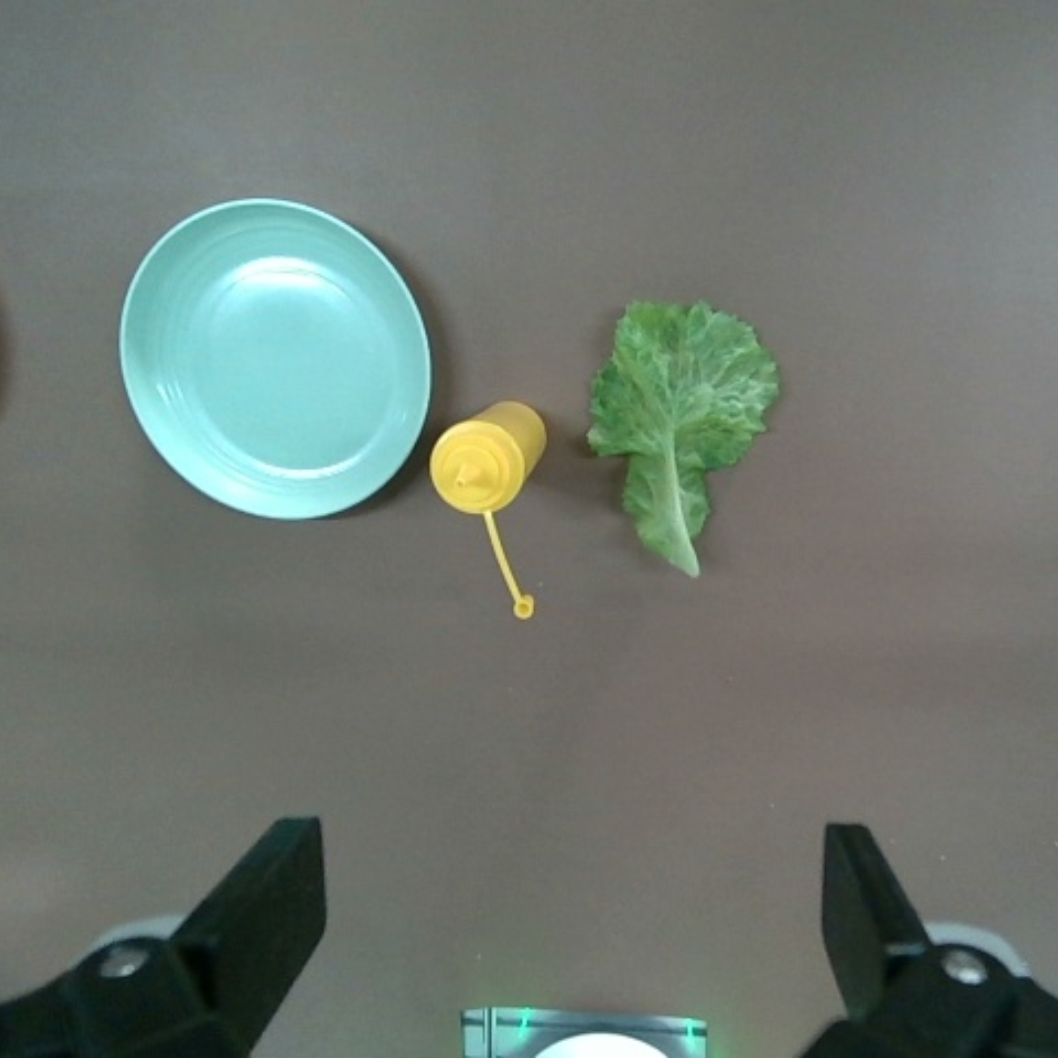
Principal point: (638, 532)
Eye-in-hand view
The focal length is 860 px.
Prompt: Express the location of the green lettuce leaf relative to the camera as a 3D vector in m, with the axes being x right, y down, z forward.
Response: 0.032, -0.097, 0.543

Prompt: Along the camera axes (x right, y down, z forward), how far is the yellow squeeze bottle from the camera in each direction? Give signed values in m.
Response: -0.074, -0.039, 0.422

